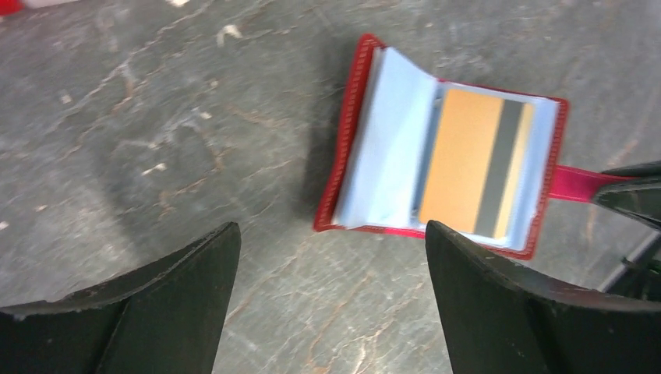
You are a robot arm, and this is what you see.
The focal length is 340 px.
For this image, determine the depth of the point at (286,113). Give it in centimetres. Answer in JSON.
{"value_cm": 17.7}

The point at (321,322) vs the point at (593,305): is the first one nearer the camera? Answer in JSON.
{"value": false}

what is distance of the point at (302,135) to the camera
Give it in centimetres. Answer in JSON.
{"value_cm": 18.2}

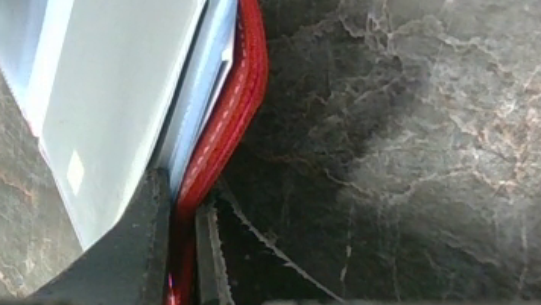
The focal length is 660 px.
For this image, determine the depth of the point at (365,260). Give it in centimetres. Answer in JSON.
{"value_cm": 12.7}

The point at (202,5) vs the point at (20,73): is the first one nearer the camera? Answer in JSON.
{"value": true}

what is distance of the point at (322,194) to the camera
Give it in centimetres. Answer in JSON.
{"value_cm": 13.3}

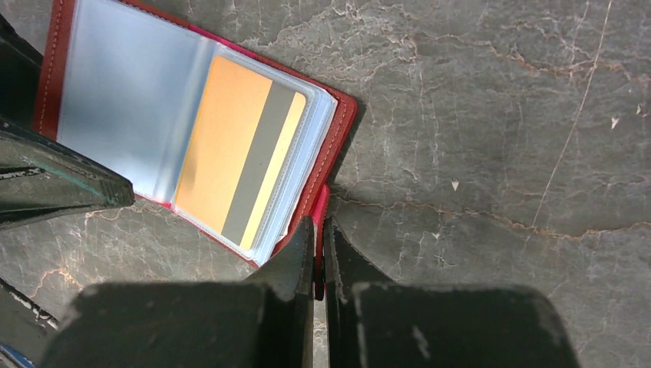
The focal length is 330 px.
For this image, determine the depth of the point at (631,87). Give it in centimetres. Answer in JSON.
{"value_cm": 11.3}

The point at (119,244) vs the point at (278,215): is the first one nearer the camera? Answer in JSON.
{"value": false}

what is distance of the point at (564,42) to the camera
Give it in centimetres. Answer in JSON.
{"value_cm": 11.8}

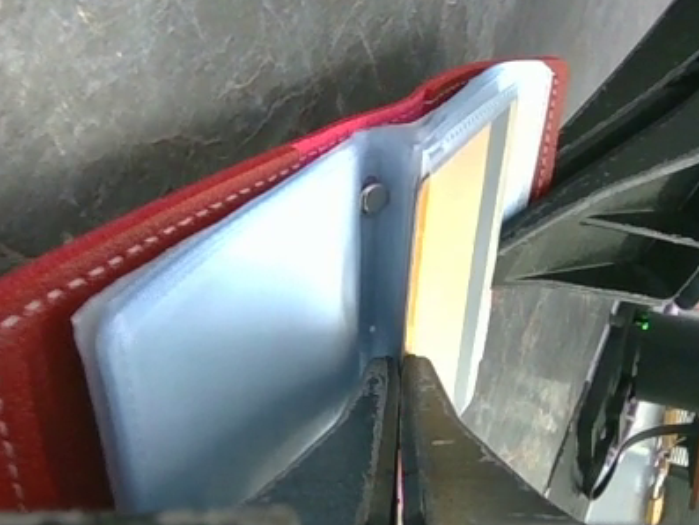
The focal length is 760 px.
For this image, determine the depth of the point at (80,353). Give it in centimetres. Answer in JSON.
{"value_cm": 8.8}

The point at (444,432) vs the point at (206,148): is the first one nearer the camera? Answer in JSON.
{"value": true}

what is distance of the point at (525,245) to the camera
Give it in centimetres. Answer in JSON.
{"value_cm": 19.5}

